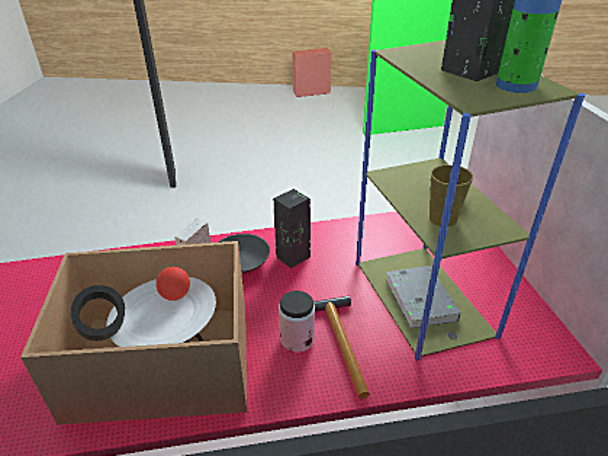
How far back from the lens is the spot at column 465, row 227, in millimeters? approx. 1053 mm
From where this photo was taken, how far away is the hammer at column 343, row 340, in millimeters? approx. 1160 mm
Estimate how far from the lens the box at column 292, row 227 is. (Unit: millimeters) approx. 1316 mm
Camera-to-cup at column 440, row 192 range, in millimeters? approx. 1003 mm
